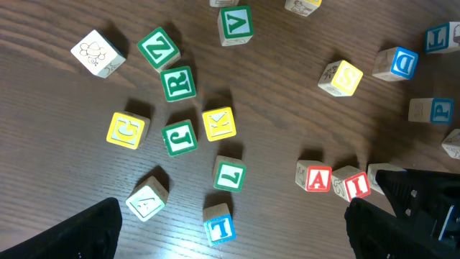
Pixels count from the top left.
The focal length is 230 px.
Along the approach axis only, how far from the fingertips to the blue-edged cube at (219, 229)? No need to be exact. Still 11 cm.
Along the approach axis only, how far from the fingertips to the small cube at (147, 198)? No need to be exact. Still 11 cm.
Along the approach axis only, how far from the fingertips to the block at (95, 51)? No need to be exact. Still 15 cm.
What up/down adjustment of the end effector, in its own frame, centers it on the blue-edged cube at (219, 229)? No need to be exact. Move 13 cm down.
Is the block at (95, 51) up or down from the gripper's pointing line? To aim directly at the block at (95, 51), the end effector must shift, in its own frame, up.
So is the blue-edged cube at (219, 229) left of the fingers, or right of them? Left for the blue-edged cube at (219, 229).
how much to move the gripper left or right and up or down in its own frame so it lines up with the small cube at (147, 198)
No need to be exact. It's 8 cm left and 9 cm down in the gripper's frame.
